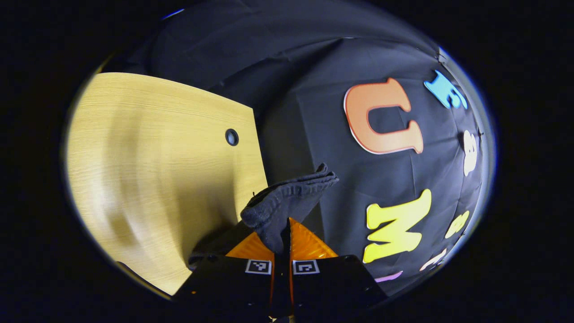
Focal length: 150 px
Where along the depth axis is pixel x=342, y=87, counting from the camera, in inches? The distance between the lens and pixel x=342, y=87 is 14.3 in.
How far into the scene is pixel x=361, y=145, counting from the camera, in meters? Seen from the camera, pixel x=361, y=145 lies at a depth of 0.367 m.
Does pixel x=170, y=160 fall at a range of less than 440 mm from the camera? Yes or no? yes
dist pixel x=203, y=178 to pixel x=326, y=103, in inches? Pixel x=203, y=178 and pixel x=326, y=103 sit about 15.7 in from each other.
